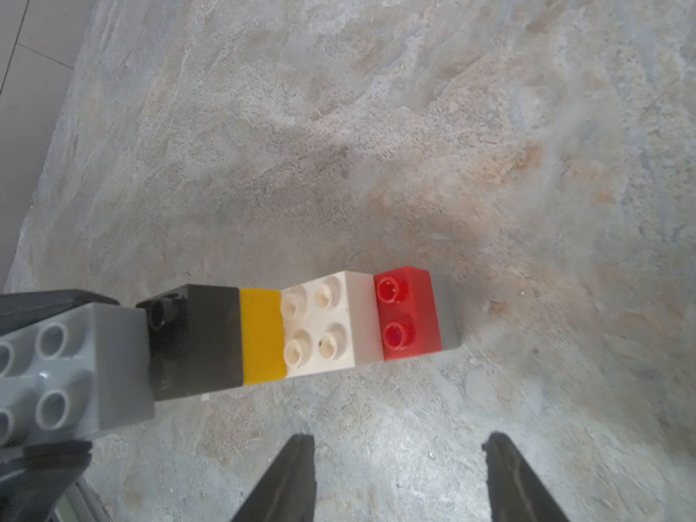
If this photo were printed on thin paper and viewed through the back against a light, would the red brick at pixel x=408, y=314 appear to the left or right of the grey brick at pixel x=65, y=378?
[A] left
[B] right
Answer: A
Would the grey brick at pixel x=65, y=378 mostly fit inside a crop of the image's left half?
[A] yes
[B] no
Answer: A
